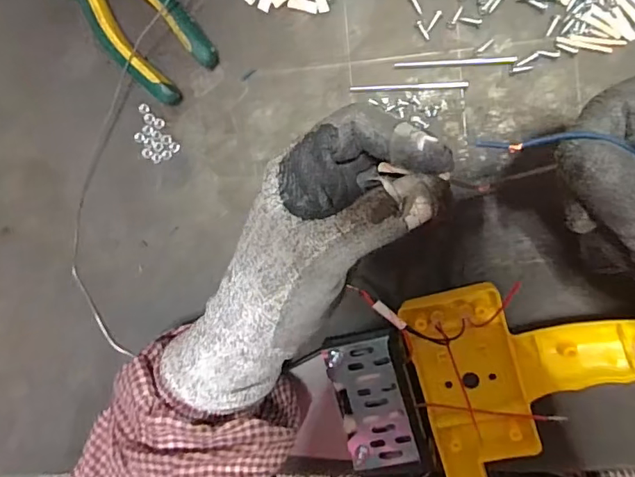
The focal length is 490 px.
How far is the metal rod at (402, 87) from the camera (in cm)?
30.6
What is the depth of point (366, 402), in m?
0.293
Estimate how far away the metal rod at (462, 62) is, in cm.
30.1
